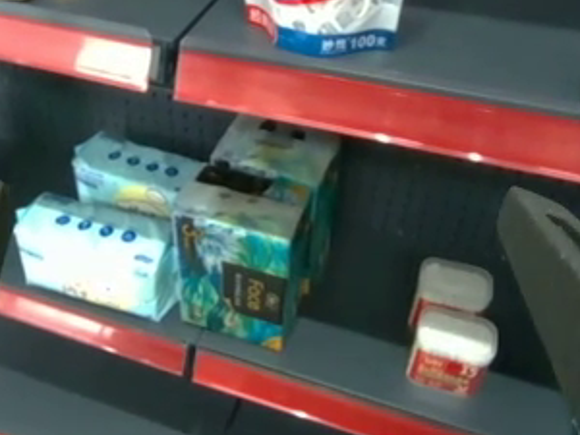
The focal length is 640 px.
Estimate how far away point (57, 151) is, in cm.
101.0
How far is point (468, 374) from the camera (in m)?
0.690
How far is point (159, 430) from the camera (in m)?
1.055
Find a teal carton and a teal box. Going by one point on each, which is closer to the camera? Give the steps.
Teal carton: at (93, 246), depth ~ 75.7 cm
Teal box: at (240, 242), depth ~ 65.8 cm
Comparison: 65.8 < 75.7
Answer: teal box
